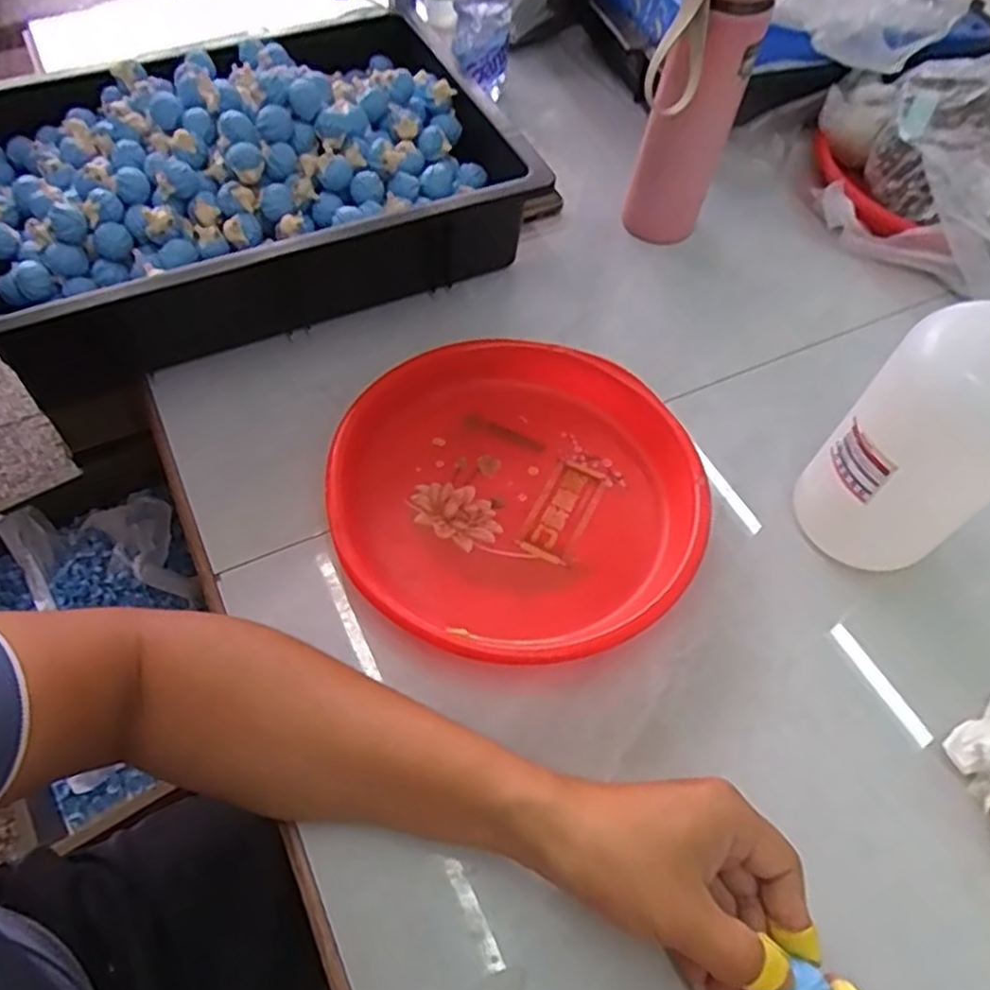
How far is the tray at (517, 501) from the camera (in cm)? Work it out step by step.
Endpoints: (323, 501), (710, 501)
Real size: about 26.8 cm
Apparent size = 710 - 323 = 387 px
Focal length: about 720 px
Distance from the camera = focal length * real size / apparent size = 720 * 26.8 / 387 = 49.9 cm
